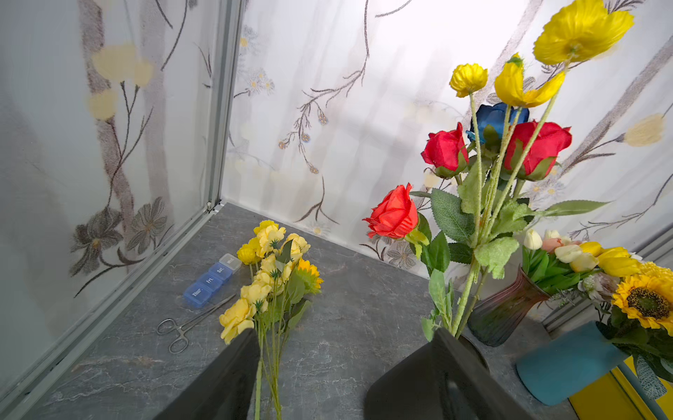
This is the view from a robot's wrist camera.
the spot at (177, 118)-to-spot at (383, 89) depth gap - 8cm
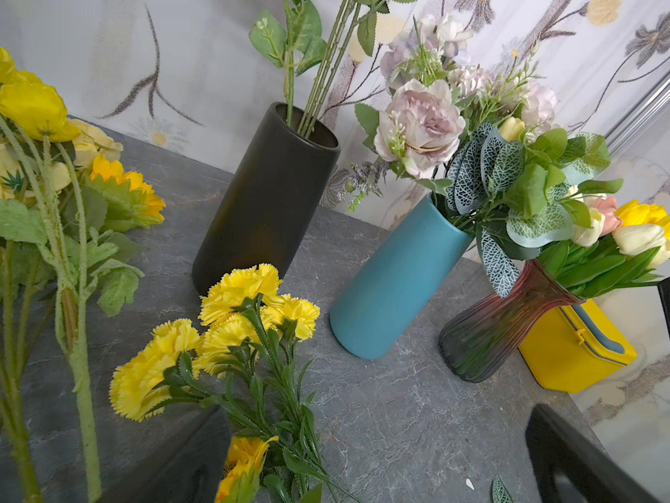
the spot at (61, 373)-to-spot at (387, 487) depth gap - 5cm
